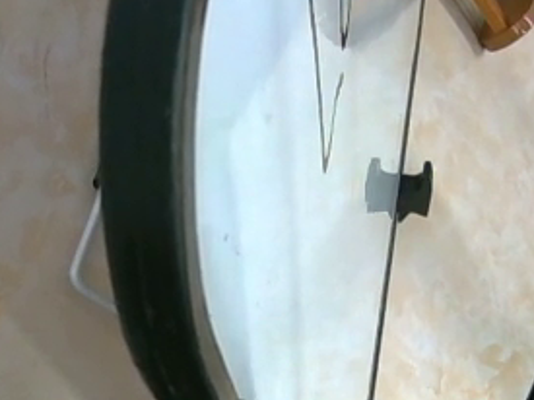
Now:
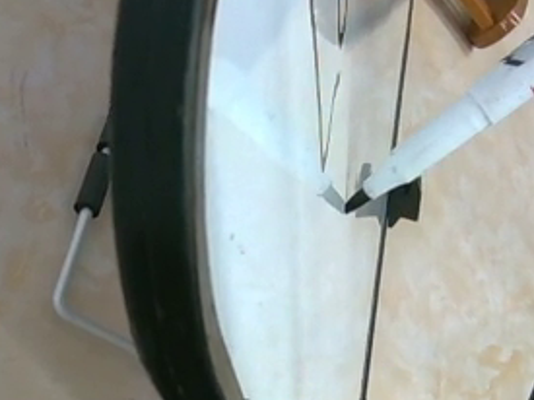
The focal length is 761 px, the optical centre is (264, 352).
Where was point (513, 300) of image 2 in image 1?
[514, 301]
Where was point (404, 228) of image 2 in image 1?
[413, 223]
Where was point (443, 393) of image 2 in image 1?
[444, 389]
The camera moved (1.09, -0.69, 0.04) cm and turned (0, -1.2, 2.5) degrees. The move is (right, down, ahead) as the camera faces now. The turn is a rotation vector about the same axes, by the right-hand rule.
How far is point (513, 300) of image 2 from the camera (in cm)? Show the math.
Match in image 1: (514, 301)
Lens distortion: small
Corrected for the turn = (514, 301) rotated by (0, 1.2, -2.5) degrees = (529, 289)
Disparity in x = 529 - 513 = 16 px
Pixels from centre = 529 - 264 = 265 px
Depth = (focal length × move right - pixels from centre × move ahead) / disparity = (761 × 1.09 - 265 × 0.04) / 16 = (829.49 - 10.6) / 16 = 818.89 / 16 = 51.2 cm
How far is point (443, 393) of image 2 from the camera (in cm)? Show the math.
Match in image 1: (444, 389)
Lens distortion: small
Corrected for the turn = (444, 389) rotated by (0, 1.2, -2.5) degrees = (462, 381)
Disparity in x = 462 - 443 = 19 px
Pixels from centre = 462 - 264 = 198 px
Depth = (focal length × move right - pixels from centre × move ahead) / disparity = (761 × 1.09 - 198 × 0.04) / 19 = (829.49 - 7.92) / 19 = 821.57 / 19 = 43.2 cm
